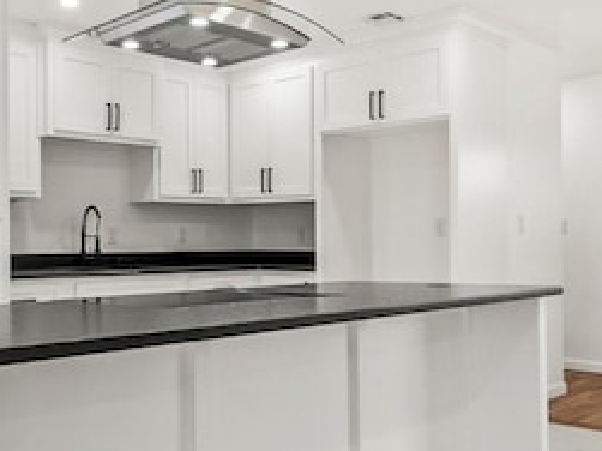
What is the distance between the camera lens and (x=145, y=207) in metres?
5.79

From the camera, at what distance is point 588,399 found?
230 inches

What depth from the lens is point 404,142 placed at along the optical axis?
18.2ft

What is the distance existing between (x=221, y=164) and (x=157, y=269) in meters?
1.11

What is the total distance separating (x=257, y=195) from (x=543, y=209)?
193 centimetres

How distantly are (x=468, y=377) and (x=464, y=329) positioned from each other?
203mm

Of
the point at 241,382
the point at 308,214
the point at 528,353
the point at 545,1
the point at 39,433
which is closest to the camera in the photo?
the point at 39,433

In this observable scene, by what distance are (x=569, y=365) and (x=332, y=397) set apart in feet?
16.4

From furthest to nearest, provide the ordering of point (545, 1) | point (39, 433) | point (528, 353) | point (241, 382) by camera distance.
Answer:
point (545, 1) → point (528, 353) → point (241, 382) → point (39, 433)

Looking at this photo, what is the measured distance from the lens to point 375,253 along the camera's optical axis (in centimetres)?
570

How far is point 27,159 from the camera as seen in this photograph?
464 centimetres

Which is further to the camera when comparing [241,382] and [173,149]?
[173,149]

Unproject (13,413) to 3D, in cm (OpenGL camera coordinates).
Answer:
(-63, -41, -169)

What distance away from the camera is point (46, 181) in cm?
518

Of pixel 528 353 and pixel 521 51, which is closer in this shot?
pixel 528 353

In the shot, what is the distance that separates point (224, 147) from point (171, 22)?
3.30 meters

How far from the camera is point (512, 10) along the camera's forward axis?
197 inches

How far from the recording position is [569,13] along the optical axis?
511cm

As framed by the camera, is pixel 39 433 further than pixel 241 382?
No

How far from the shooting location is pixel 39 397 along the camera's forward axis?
175 centimetres

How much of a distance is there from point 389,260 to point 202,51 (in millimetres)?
2990

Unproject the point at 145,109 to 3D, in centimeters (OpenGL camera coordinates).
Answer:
(-105, 78, -535)

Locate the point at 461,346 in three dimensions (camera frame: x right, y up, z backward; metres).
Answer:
(0.61, -0.48, -3.26)
